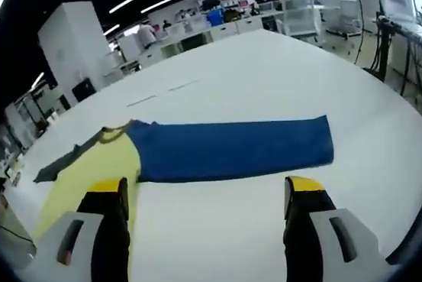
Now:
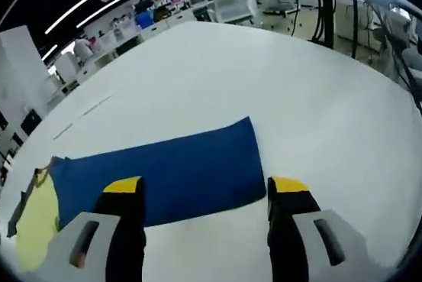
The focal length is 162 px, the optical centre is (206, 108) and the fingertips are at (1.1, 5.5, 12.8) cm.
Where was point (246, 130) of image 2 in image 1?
[323, 124]
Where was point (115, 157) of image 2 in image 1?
[206, 128]
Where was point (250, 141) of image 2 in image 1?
[326, 134]
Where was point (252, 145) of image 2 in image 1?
[327, 138]
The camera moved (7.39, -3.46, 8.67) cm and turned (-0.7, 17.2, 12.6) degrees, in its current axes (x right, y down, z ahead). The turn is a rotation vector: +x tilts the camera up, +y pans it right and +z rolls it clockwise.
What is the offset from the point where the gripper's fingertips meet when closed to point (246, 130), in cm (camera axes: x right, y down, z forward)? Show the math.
Same point in image 1: (323, 124)
Lens distortion: too large to triangulate
Estimated depth ~ 16.1 cm
Right of the camera = (x - centre x) * depth / focal length = (246 - 206) * 16.1 / 162 = 4.0 cm
Down from the camera = (y - centre y) * depth / focal length = (130 - 108) * 16.1 / 162 = 2.2 cm
From the fingertips = (right, down, depth) - fingertips = (4.0, 2.2, 16.1) - (1.1, 5.5, 12.8) = (2.9, -3.3, 3.3) cm
Would the fingertips close on that exact spot? no
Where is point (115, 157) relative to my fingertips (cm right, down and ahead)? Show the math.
Same point in image 1: (206, 128)
Lens distortion: too large to triangulate
Estimated depth ~ 19.8 cm
Right of the camera ~ -12.9 cm
Down from the camera ~ 6.9 cm
From the fingertips = (right, down, depth) - fingertips = (-12.9, 6.9, 19.8) - (1.1, 5.5, 12.8) = (-14.0, 1.4, 7.0) cm
Would the fingertips close on that exact spot? no
